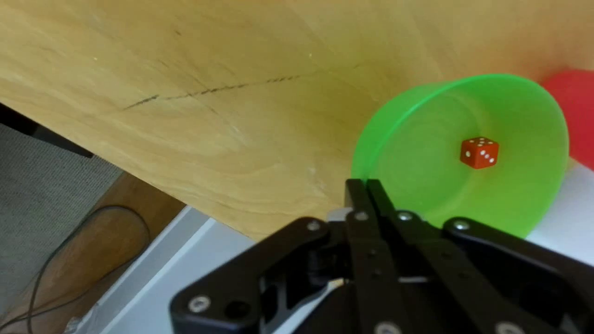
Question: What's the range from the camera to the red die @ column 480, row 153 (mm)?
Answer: 220 mm

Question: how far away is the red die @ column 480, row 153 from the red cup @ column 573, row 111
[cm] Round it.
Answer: 9 cm

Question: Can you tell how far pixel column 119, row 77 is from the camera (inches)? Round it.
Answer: 8 in

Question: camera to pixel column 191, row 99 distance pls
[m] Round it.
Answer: 0.21 m

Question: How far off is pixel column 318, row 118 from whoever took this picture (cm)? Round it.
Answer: 24 cm

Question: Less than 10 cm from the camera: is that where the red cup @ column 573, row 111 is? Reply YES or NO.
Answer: NO

